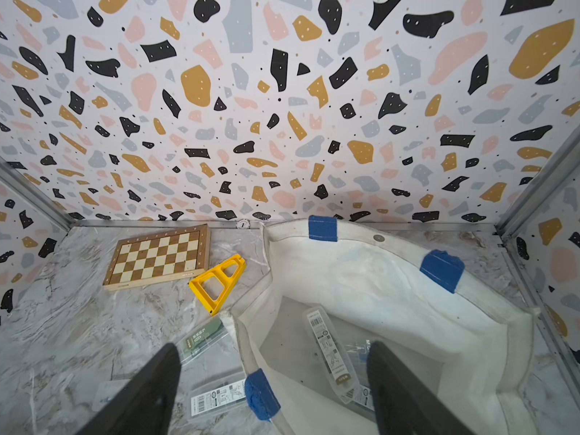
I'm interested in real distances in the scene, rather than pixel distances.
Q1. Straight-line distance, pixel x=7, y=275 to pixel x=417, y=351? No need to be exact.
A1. Looks like 97 centimeters.

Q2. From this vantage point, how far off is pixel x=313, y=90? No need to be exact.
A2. The camera is 41 centimeters from pixel x=313, y=90.

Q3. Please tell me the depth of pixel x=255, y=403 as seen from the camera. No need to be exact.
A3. Approximately 22 centimeters.

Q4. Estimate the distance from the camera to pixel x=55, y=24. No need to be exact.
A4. About 35 centimeters from the camera.

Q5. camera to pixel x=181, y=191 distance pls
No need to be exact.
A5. 61 centimeters, roughly.

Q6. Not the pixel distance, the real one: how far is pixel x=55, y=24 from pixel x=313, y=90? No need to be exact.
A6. Roughly 41 centimeters.

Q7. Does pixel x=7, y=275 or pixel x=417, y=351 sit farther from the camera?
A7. The farther one is pixel x=7, y=275.

